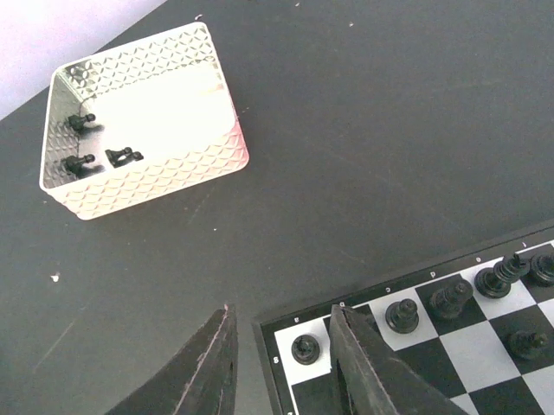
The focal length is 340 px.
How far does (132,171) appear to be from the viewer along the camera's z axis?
275mm

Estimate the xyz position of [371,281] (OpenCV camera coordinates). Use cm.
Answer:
(6.6, 4.9, 22.7)

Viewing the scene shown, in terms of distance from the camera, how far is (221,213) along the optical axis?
29.1 cm

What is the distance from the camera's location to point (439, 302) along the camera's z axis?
20.4 centimetres

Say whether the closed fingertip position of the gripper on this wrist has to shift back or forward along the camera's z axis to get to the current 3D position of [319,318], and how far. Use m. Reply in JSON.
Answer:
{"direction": "forward", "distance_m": 0.125}

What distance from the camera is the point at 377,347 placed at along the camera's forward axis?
0.221 ft

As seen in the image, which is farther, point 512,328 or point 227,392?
point 512,328

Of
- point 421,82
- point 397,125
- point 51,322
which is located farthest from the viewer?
point 421,82

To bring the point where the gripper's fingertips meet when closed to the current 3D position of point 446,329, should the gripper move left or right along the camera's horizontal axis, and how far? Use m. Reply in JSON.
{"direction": "right", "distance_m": 0.102}

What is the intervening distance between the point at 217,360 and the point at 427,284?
18.7cm

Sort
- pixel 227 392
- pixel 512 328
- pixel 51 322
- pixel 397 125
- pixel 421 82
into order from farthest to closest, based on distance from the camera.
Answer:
pixel 421 82, pixel 397 125, pixel 51 322, pixel 512 328, pixel 227 392

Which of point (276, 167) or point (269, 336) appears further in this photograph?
point (276, 167)

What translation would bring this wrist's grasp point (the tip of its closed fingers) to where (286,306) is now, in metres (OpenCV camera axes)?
(0.007, 0.037, 0.147)

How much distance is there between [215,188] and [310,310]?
0.14m

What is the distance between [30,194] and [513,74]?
487mm

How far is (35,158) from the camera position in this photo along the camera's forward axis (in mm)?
367

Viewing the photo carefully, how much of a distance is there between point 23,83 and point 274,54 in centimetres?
36.2

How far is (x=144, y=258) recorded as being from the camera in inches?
11.08

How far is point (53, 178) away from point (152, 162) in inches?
4.07

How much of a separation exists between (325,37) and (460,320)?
32.9 centimetres

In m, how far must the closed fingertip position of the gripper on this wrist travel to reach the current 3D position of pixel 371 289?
0.14

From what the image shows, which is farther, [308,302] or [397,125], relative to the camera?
[397,125]

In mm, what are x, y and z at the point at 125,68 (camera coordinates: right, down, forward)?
(-163, -155, 372)

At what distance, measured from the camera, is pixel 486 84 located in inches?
12.44

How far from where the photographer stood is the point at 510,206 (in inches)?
9.94

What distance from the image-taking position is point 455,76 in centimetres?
32.7

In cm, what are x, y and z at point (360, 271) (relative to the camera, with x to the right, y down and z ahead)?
(6.3, 4.6, 24.7)
